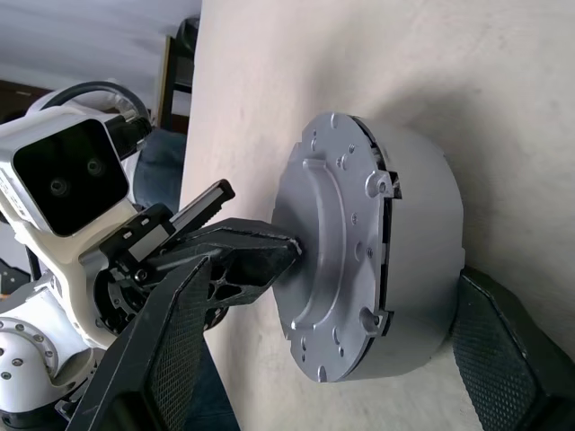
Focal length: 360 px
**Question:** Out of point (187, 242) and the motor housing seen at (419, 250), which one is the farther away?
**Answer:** point (187, 242)

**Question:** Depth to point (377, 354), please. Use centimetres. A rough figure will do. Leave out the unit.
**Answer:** 9

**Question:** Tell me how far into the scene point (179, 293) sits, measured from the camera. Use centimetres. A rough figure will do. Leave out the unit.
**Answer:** 8

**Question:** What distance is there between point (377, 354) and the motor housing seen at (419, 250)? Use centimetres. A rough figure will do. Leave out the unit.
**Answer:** 3

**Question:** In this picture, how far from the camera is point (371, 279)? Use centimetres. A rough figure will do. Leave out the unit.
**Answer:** 8

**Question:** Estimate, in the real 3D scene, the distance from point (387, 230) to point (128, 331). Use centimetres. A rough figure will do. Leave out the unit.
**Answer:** 6

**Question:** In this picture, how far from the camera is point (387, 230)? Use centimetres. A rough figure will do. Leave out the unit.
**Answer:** 8

